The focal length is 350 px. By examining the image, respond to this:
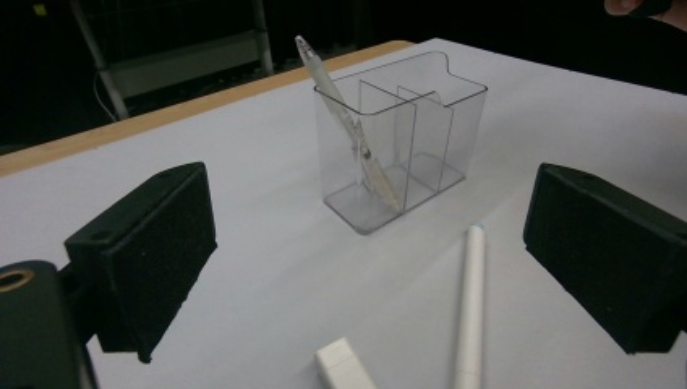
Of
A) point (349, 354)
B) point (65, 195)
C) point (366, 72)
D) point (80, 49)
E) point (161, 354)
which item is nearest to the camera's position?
point (349, 354)

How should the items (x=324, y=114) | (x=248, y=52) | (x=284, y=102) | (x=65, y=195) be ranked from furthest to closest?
(x=248, y=52) > (x=284, y=102) > (x=65, y=195) > (x=324, y=114)

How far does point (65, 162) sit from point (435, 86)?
38.6 centimetres

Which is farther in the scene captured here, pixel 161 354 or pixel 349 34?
pixel 349 34

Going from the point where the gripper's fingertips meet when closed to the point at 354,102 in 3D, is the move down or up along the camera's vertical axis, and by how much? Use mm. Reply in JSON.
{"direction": "up", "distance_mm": 74}

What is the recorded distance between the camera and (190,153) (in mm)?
377

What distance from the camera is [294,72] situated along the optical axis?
2.012 feet

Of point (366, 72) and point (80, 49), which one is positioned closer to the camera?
point (366, 72)

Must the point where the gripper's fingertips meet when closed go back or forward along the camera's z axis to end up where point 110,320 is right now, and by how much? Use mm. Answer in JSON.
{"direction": "back", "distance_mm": 55}

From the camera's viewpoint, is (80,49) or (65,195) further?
(80,49)

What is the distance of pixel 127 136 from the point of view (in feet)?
1.468

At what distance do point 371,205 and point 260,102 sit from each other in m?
0.284

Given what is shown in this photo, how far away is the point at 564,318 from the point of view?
21.4 centimetres

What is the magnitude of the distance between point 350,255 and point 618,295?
7.97 inches

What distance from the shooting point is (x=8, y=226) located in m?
0.294

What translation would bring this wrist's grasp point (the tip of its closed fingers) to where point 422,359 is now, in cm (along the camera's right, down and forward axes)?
(3.4, 9.1, 8.6)

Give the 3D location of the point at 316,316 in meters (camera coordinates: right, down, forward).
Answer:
(-0.017, 0.076, 0.220)

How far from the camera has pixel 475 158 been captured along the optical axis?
0.356 metres

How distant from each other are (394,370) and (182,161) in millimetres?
293

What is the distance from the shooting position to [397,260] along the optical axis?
0.255m

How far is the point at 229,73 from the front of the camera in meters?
2.177

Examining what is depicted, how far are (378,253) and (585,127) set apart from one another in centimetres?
31.1

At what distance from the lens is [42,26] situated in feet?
4.437

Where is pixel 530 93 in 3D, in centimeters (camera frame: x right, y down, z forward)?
(25.4, -13.8, 47.6)

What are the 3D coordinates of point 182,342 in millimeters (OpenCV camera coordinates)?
(-97, 89, 209)

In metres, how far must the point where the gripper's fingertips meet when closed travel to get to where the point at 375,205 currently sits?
0.153
